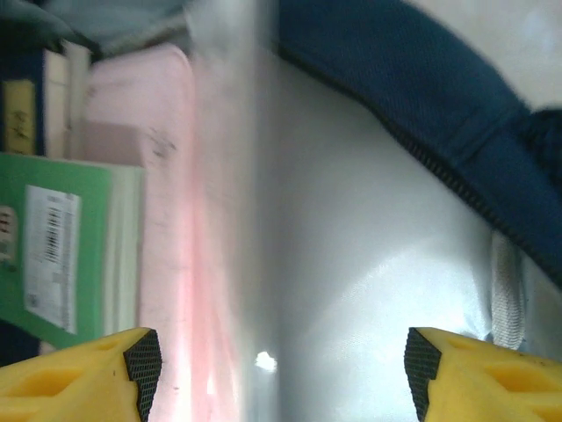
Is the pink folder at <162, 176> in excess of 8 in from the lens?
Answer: no
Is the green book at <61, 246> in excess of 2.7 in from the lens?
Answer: yes
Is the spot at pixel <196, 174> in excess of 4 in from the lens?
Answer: yes
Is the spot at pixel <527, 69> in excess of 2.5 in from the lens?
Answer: yes
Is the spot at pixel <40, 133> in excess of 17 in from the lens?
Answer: no
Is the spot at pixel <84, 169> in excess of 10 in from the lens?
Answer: no
